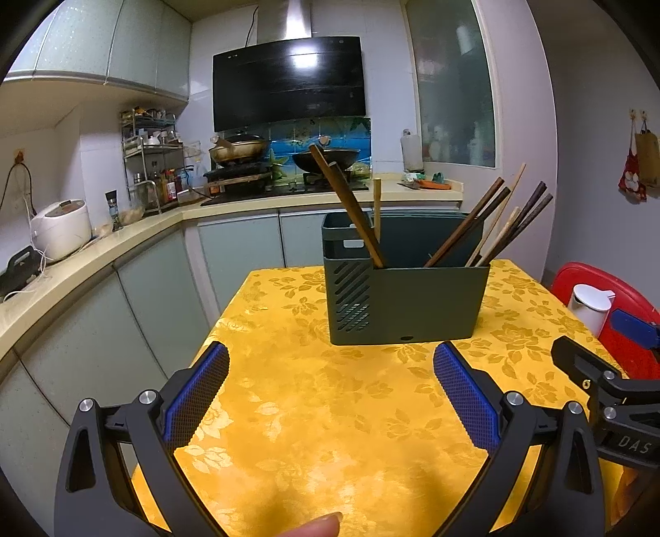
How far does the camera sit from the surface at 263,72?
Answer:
Approx. 103.0 centimeters.
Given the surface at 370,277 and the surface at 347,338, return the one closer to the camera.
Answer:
The surface at 370,277.
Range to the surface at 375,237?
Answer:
Approx. 27.1 centimeters.
